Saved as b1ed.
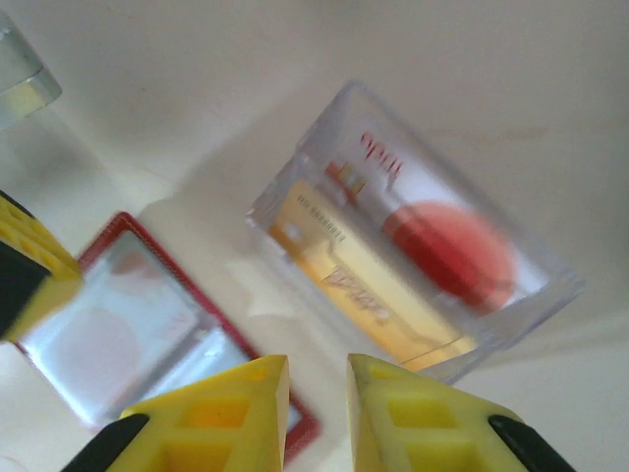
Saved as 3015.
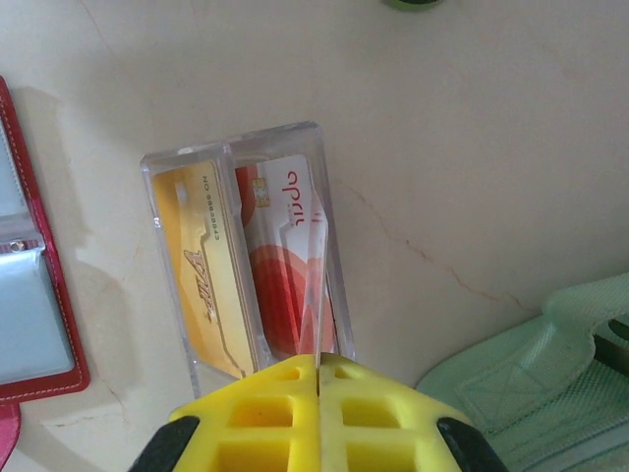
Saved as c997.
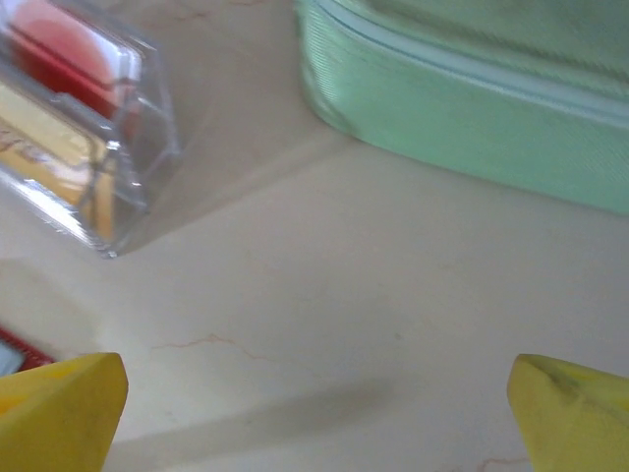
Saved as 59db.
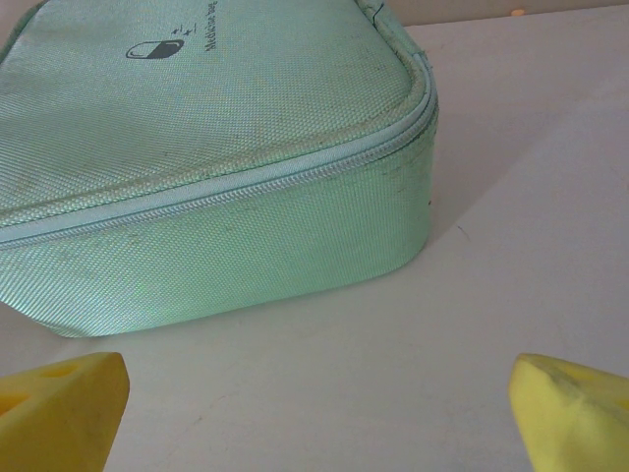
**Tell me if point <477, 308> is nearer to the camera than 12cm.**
No.

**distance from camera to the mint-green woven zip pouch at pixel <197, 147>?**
Maybe 13.7cm.

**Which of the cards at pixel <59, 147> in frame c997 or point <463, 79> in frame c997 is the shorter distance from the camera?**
Looks like point <463, 79> in frame c997.

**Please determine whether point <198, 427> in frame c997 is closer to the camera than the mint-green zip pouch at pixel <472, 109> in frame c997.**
No.

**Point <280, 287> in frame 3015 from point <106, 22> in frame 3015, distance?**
14.6cm

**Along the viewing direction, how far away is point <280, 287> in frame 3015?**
About 14.6cm.

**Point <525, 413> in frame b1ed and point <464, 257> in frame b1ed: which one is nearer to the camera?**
Closer: point <464, 257> in frame b1ed

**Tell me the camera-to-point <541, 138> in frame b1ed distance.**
Maybe 18.2cm.

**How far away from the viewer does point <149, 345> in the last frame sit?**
Roughly 19.1cm.

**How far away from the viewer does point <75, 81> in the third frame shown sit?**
The depth is 14.4cm.

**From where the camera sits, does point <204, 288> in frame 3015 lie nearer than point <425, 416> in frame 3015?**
No.

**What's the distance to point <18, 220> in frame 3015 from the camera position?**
Depth: 18.0cm.

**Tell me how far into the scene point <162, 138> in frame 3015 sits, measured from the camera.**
I'd say 18.4cm.

